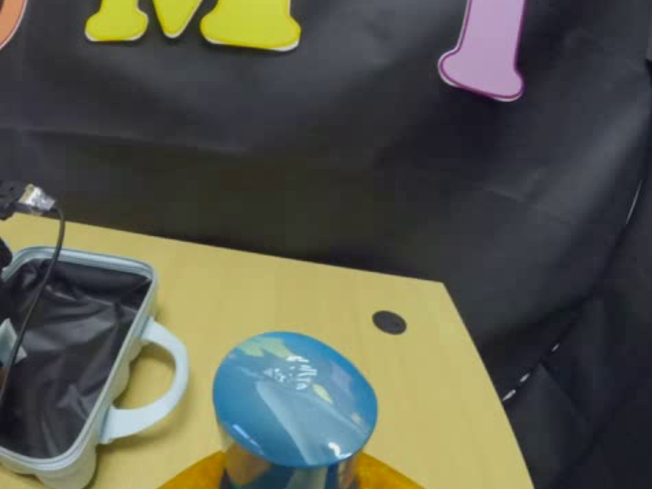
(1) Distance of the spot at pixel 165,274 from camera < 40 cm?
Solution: No
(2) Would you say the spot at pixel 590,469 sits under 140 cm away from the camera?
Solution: Yes
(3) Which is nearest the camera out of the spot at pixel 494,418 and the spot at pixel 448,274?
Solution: spot at pixel 494,418
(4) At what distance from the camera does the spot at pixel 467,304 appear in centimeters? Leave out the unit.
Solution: 91.6
